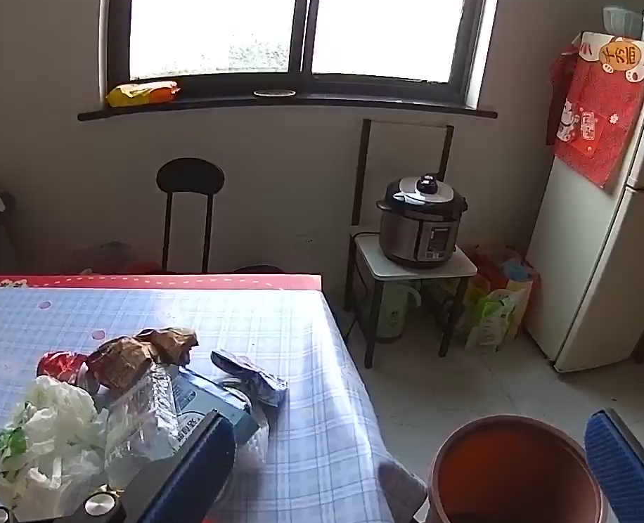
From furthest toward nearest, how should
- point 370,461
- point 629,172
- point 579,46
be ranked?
point 579,46 → point 629,172 → point 370,461

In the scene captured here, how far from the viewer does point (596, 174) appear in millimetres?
1310

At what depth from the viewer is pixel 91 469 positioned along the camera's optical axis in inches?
16.78

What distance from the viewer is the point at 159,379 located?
1.675 ft

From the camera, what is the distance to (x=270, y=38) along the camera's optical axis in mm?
1475

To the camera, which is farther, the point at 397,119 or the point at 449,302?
the point at 449,302

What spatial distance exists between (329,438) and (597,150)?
141.4cm

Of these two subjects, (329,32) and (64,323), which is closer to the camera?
(64,323)

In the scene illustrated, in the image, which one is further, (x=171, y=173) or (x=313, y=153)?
(x=313, y=153)

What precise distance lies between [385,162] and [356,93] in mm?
300

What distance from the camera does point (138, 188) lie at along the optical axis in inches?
59.69

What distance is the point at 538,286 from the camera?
1733 millimetres

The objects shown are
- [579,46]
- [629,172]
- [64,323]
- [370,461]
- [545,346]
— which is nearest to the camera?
[370,461]

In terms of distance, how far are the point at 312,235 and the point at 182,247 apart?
53.4cm

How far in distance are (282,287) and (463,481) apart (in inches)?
18.49

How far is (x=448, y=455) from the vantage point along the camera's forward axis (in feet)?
1.78

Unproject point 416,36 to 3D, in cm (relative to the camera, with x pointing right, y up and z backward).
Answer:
(34.5, 92.7, -157.0)

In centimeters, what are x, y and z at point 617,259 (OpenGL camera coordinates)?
(105.1, 2.1, -129.4)

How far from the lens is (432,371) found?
163.7cm

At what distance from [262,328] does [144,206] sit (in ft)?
3.53

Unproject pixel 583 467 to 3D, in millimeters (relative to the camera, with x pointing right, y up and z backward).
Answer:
(371, -302, -493)

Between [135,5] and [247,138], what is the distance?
70.3 centimetres

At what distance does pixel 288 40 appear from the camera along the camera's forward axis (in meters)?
1.49
